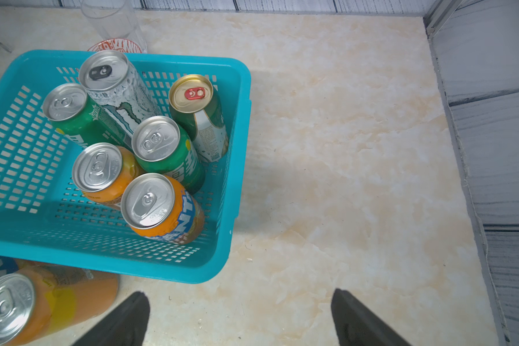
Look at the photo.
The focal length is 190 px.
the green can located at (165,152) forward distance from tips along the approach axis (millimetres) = 135
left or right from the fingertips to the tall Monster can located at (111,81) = left
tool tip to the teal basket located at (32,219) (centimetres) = 36.7
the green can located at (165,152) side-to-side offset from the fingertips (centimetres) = 8.3 to the left
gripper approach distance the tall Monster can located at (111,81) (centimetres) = 15.7
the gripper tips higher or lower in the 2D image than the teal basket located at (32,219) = lower
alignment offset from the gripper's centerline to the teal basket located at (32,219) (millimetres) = 314 to the left, then 86 down
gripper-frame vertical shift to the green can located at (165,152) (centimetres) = 2.3 up
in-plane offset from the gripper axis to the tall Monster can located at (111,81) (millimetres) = 135 to the left, then 86 up
